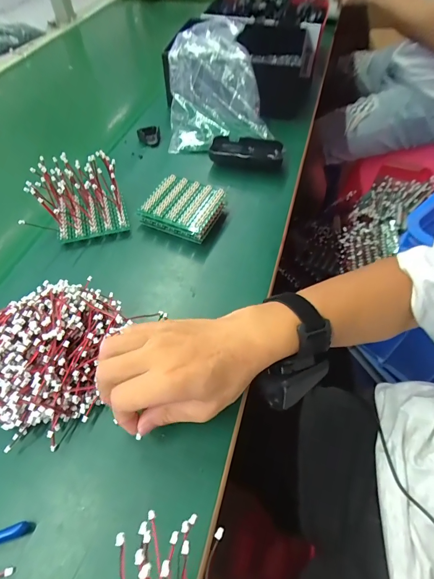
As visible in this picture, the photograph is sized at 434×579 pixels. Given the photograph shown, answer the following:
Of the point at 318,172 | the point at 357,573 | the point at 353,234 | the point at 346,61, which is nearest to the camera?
the point at 357,573

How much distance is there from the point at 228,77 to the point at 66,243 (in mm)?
375

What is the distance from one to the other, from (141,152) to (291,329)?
414 mm

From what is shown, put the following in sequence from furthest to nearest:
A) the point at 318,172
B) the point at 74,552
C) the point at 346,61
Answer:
the point at 346,61 > the point at 318,172 > the point at 74,552

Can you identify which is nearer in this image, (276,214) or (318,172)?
(276,214)

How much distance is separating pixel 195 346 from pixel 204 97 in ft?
1.551

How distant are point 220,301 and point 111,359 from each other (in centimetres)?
17.0

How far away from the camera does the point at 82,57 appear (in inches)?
42.55

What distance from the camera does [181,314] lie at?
361mm

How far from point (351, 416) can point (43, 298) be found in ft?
1.360

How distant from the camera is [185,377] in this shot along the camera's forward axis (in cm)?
23.2

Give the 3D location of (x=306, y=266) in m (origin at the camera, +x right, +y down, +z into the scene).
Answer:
(0.224, -0.057, 0.830)

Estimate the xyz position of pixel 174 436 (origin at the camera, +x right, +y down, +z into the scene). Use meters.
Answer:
(-0.036, 0.125, 0.283)

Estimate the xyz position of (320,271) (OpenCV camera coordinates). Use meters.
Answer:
(0.258, -0.046, 0.830)

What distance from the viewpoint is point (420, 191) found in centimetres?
71.6

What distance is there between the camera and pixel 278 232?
0.485 m

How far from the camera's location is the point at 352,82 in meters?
1.355

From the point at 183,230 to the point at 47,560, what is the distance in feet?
1.069

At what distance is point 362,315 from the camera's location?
1.126 feet

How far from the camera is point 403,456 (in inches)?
14.49

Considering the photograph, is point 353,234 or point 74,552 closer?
point 74,552

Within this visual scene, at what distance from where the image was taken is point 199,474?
27.2cm

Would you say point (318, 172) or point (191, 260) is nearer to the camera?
point (191, 260)
